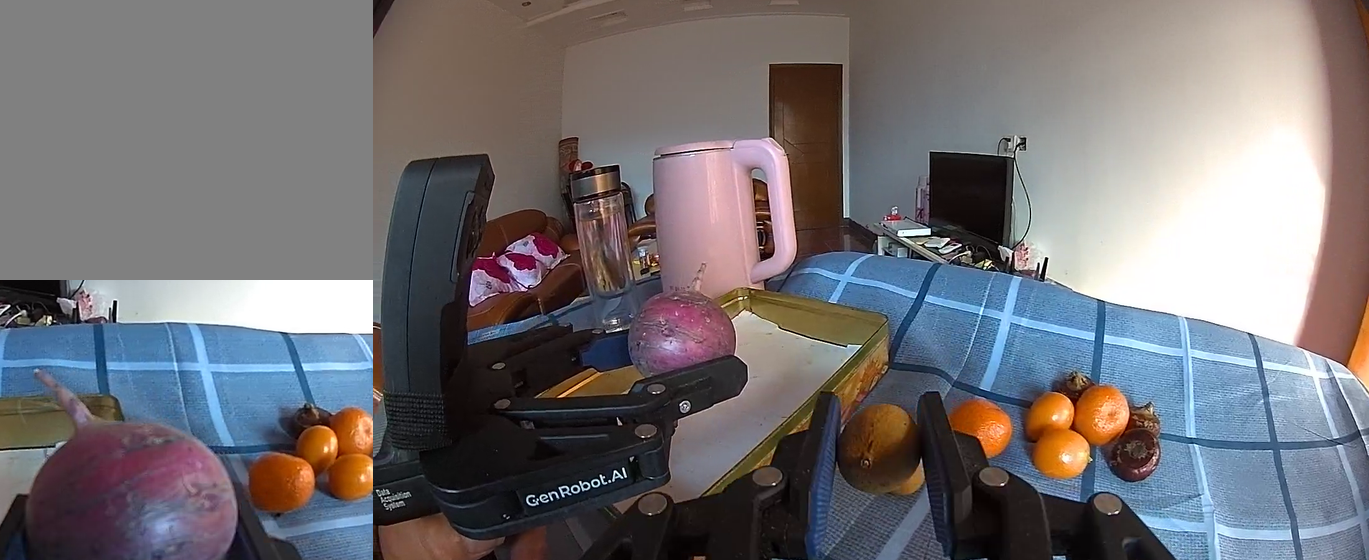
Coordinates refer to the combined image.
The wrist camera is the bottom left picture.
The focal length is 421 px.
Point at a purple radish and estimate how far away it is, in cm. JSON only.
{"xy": [131, 518], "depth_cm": 8.0}
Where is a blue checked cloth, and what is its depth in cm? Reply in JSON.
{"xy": [349, 367], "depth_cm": 42.8}
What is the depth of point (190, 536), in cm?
8.2
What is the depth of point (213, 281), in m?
1.506
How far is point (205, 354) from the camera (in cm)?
42.8
